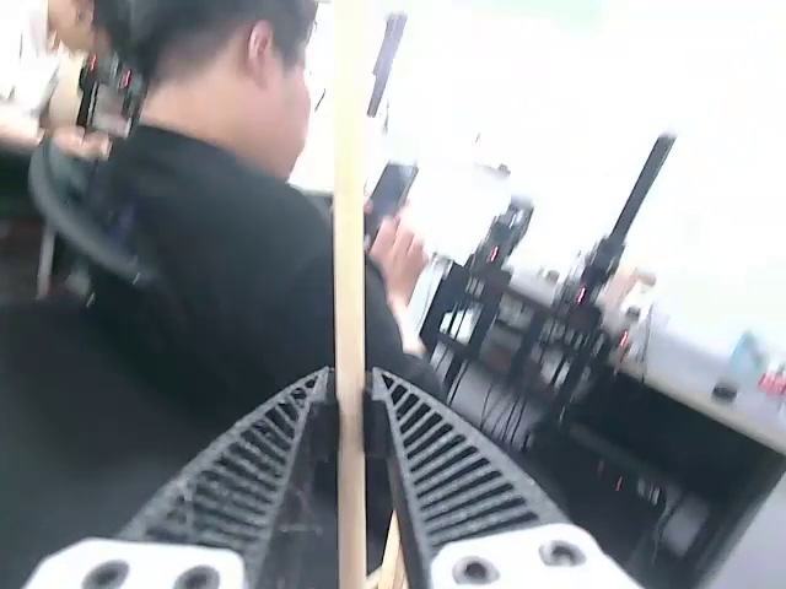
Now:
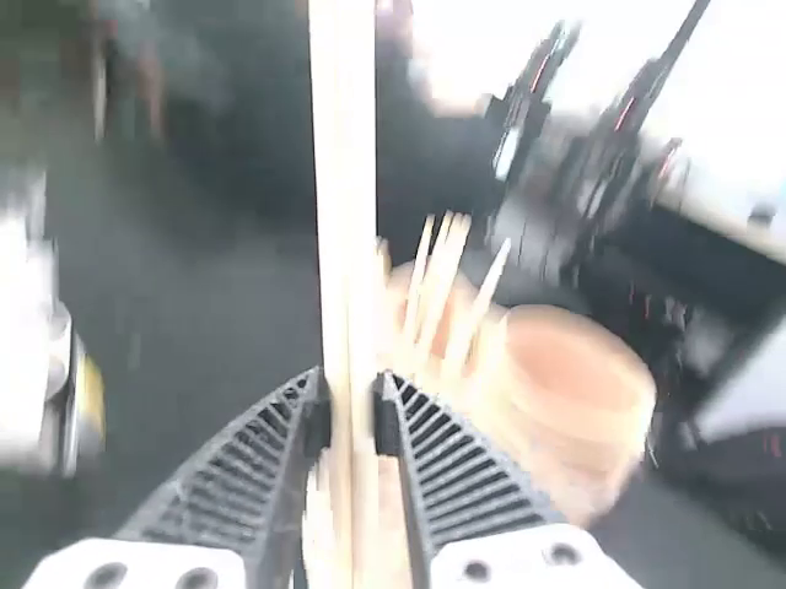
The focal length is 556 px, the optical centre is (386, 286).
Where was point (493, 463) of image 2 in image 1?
on the gripper
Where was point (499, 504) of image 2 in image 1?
on the gripper
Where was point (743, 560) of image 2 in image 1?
out of view
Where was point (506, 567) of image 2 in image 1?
on the gripper
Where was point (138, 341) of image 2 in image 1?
out of view
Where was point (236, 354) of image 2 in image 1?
out of view
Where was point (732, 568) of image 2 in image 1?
out of view
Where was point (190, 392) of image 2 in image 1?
out of view
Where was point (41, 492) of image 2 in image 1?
out of view
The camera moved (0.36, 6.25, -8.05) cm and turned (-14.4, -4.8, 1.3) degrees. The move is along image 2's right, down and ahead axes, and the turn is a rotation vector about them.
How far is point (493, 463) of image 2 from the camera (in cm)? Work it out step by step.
In image 1: it moves with the camera, so can't triangulate
Depth by eye ≈ 9.4 cm
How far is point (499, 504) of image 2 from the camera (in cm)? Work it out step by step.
In image 1: it moves with the camera, so can't triangulate
Depth by eye ≈ 8.6 cm
